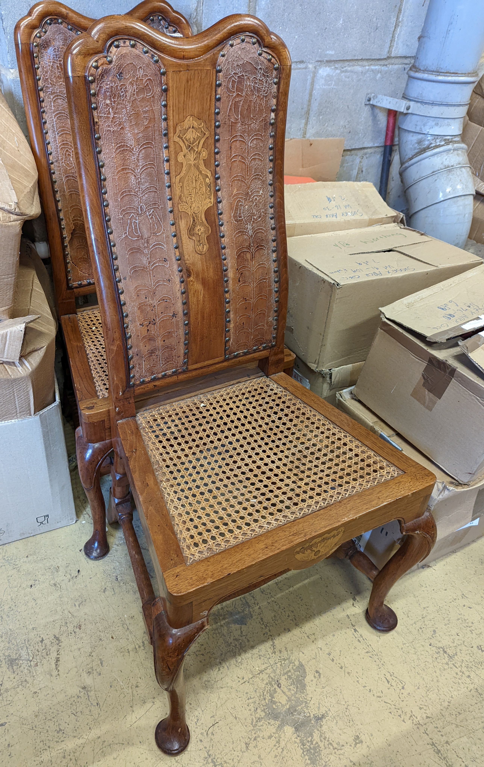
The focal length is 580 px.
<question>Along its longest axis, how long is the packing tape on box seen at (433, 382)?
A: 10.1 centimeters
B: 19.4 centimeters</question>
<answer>A</answer>
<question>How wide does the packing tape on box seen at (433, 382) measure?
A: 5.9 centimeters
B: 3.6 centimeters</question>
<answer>A</answer>
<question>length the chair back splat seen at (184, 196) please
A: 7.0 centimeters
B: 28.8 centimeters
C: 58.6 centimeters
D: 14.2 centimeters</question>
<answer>C</answer>
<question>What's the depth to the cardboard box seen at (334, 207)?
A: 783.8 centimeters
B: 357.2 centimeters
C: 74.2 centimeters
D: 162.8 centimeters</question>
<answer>D</answer>
